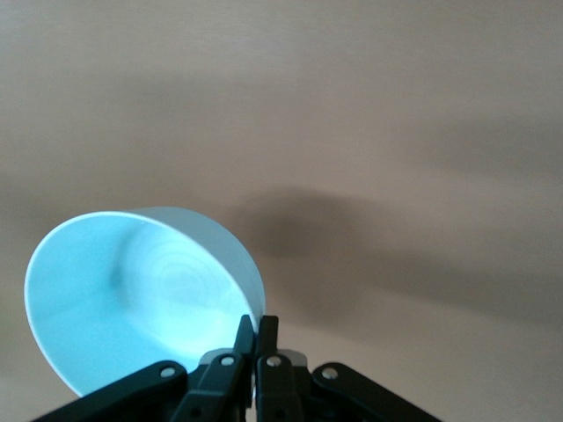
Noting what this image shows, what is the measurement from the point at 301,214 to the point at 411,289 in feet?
0.315

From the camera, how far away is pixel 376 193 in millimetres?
227

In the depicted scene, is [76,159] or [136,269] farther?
[76,159]

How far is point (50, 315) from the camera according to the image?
166 mm

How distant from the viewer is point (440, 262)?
0.756 feet

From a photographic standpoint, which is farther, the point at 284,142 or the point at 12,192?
the point at 12,192

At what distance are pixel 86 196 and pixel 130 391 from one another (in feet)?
0.874

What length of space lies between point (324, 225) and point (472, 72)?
13.0cm

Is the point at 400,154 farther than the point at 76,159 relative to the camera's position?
No

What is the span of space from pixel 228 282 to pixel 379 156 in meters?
0.122

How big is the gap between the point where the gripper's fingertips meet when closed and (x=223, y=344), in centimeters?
4.1

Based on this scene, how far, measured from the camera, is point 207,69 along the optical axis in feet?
0.767

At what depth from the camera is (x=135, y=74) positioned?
0.253 m

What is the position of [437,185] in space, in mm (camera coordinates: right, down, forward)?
(97, -17, 213)

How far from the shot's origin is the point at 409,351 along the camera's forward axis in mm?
263

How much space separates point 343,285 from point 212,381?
17.0 centimetres

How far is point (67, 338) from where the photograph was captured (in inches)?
6.70

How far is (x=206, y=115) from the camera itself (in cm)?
24.7

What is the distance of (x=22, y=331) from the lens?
443 millimetres

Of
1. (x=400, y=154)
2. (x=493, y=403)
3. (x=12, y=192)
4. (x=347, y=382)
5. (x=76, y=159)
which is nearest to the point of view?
(x=347, y=382)

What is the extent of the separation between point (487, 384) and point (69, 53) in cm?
41.0

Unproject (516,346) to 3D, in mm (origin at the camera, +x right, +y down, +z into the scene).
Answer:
(162, 94, 234)

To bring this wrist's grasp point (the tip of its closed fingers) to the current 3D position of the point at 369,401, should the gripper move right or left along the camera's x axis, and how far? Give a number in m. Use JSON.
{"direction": "right", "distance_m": 0.035}

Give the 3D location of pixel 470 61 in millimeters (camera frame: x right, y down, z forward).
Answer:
(102, -83, 184)

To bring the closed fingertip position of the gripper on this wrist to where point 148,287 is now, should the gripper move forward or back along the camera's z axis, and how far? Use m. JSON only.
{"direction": "forward", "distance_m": 0.030}

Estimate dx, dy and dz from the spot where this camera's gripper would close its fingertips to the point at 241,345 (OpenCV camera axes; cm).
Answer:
(-0.5, -0.9, -3.3)

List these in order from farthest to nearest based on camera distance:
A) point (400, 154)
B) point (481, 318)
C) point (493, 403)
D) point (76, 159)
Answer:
point (76, 159)
point (493, 403)
point (481, 318)
point (400, 154)
